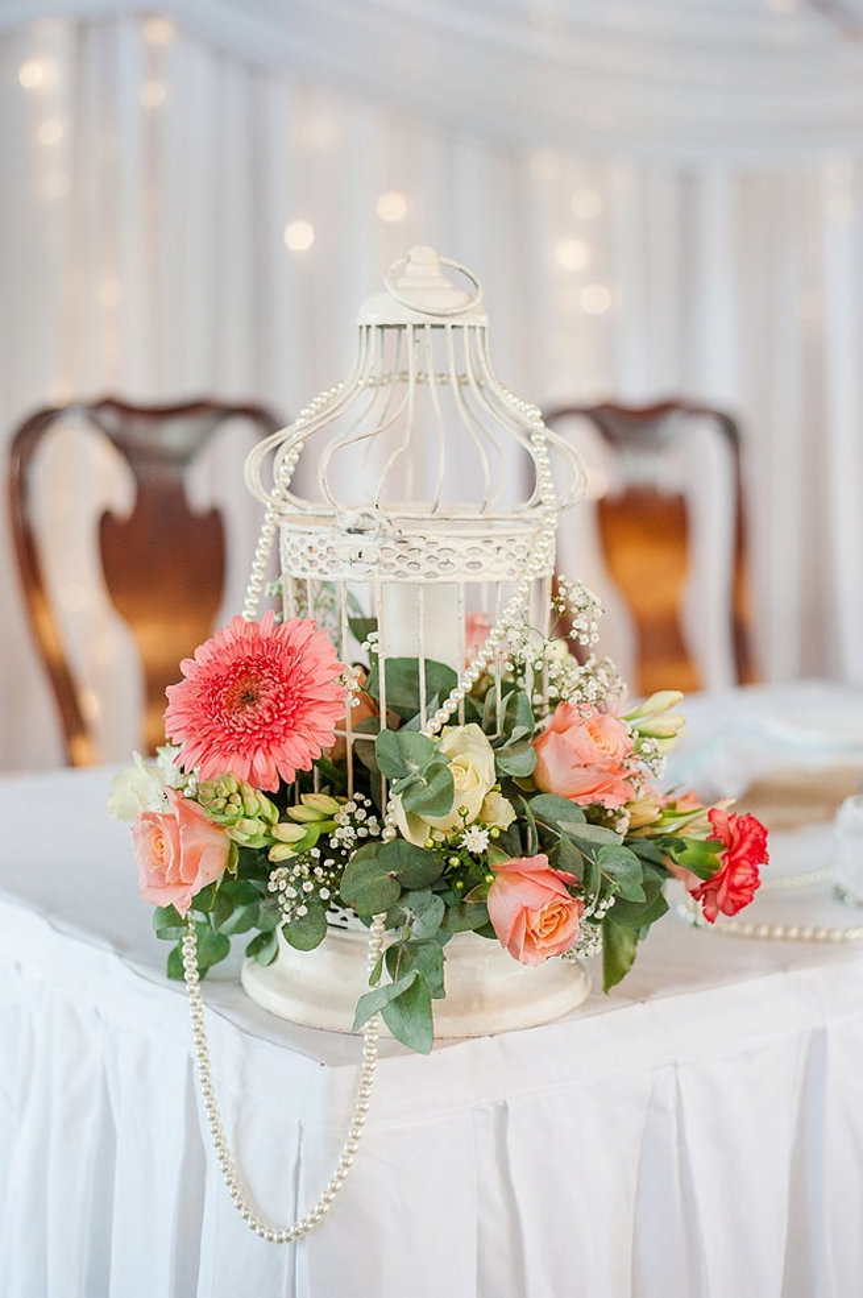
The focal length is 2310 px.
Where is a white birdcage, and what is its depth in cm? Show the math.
Pixel: (414, 583)
Endpoints: (420, 253), (440, 1031)
Apparent span = √((440 − 420)² + (1031 − 253)²) = 778 px
Physical span ≈ 44.3 cm
Depth = focal length × physical span ÷ apparent span = 2310 × 44.3 ÷ 778 = 131.5 cm
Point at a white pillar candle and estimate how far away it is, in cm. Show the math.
Pixel: (422, 622)
Endpoints: (381, 594), (463, 649)
Apparent span = √((463 − 381)² + (649 − 594)²) = 99 px
Physical span ≈ 5.6 cm
Depth = focal length × physical span ÷ apparent span = 2310 × 5.6 ÷ 99 = 130.7 cm
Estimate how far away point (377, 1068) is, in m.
1.21
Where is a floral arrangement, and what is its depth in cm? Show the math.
Pixel: (444, 821)
Endpoints: (112, 795), (760, 826)
Apparent span = √((760 − 112)² + (826 − 795)²) = 649 px
Physical span ≈ 34.5 cm
Depth = focal length × physical span ÷ apparent span = 2310 × 34.5 ÷ 649 = 122.8 cm
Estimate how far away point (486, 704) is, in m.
1.29
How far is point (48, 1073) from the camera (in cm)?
141.3
